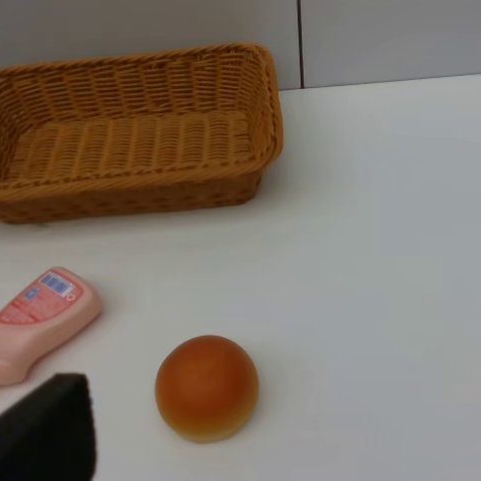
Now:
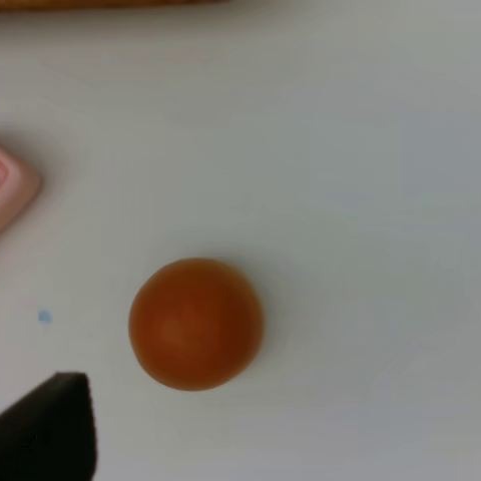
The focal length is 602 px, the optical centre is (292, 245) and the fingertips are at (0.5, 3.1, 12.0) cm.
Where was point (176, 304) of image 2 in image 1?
[192, 355]
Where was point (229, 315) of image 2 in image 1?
[232, 363]
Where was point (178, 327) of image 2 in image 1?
[195, 371]
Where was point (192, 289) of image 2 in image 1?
[206, 346]
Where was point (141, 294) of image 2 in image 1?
[167, 358]
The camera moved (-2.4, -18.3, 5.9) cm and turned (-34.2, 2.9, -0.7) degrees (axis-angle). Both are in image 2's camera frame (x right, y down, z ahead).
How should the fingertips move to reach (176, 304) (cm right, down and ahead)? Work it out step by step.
Same point in image 1: (192, 355)
Lens distortion: small
With the camera's turn undone = (192, 355) rotated by (34.2, -2.9, 0.7) degrees = (151, -24)
Shift in y = -24 - 304 = -328 px
Pixels from centre = -24 - 245 = -269 px
Depth = (focal length · move down - pixels from centre · move ahead) / shift = (602 · (-18.3) - (-269) · 5.9) / (-328) = (-11016.6 - (-1587.1)) / (-328) = -9429.5 / (-328) = 28.7 cm
Right of the camera = (x - centre x) · depth / focal length = (176 - 292) · 28.7 / 602 = -5.5 cm
Down from the camera = (y - centre y) · depth / focal length = (304 - 245) · 28.7 / 602 = 2.8 cm
From the fingertips = (right, down, depth) - fingertips = (-5.5, 2.8, 28.7) - (0.5, 3.1, 12.0) = (-6.0, -0.3, 16.7) cm
If I closed now, would that point be between the fingertips? no
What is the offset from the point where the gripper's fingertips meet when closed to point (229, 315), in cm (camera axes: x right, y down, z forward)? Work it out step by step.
Same point in image 1: (232, 363)
Lens distortion: small
With the camera's turn undone = (232, 363) rotated by (34.2, -2.9, 0.7) degrees = (196, -13)
Shift in y = -13 - 315 = -328 px
Pixels from centre = -13 - 245 = -258 px
Depth = (focal length · move down - pixels from centre · move ahead) / shift = (602 · (-18.3) - (-258) · 5.9) / (-328) = (-11016.6 - (-1522.2)) / (-328) = -9494.4 / (-328) = 28.9 cm
Right of the camera = (x - centre x) · depth / focal length = (229 - 292) · 28.9 / 602 = -3.0 cm
Down from the camera = (y - centre y) · depth / focal length = (315 - 245) · 28.9 / 602 = 3.4 cm
From the fingertips = (right, down, depth) - fingertips = (-3.0, 3.4, 28.9) - (0.5, 3.1, 12.0) = (-3.5, 0.3, 16.9) cm
If I closed now, would that point be between the fingertips? no
